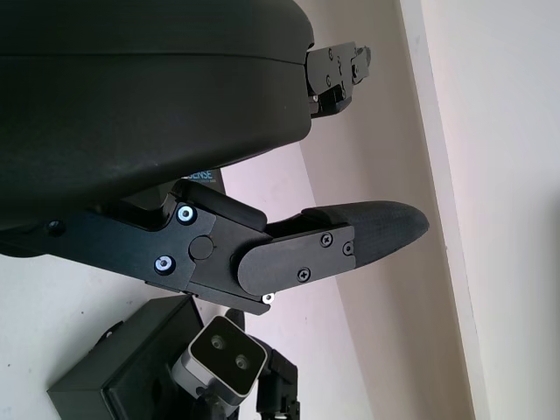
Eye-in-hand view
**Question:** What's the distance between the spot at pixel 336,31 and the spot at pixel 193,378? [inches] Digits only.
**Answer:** 17.3

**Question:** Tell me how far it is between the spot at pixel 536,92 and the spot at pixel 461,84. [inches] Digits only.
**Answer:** 3.5

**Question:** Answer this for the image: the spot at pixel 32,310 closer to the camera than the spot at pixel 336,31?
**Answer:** Yes.

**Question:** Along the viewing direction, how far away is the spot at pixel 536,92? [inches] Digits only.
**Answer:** 16.8

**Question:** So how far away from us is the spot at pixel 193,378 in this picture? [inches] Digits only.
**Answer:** 6.6

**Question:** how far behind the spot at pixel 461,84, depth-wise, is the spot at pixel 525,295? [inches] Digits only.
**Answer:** 3.4

